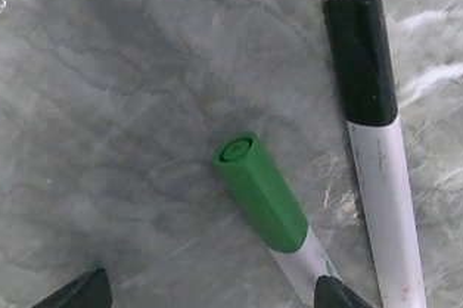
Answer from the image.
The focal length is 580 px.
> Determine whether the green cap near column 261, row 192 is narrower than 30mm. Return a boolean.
true
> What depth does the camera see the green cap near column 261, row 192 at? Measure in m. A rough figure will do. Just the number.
0.14
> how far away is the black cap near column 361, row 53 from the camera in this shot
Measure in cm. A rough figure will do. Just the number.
12
